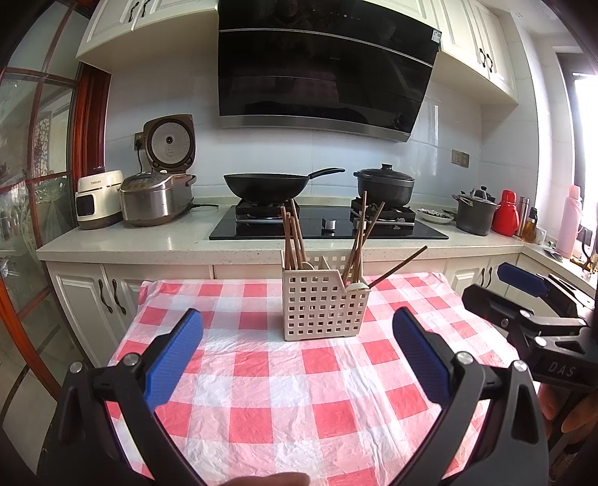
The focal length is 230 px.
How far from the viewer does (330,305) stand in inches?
14.61

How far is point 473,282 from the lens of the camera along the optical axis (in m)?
0.756

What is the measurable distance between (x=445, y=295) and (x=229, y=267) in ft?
1.928

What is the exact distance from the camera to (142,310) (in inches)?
16.63

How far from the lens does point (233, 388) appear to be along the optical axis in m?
0.286

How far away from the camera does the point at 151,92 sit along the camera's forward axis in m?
0.807

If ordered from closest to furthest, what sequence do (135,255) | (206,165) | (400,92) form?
(135,255) < (400,92) < (206,165)

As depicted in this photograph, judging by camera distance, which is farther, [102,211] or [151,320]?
[102,211]

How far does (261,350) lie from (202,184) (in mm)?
917

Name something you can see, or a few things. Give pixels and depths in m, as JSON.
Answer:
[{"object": "caddy", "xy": [323, 301], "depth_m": 0.366}]

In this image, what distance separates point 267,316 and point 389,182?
614 millimetres

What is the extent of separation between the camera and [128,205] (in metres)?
0.645

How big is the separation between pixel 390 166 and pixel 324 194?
0.392 m

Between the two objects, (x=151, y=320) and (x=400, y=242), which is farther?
(x=400, y=242)

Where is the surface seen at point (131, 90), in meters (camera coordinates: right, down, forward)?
(-0.890, -0.830, 0.772)

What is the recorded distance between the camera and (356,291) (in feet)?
1.200

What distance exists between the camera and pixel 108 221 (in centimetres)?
69.9

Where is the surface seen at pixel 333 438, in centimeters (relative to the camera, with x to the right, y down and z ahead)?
(4.5, 24.5, 21.5)
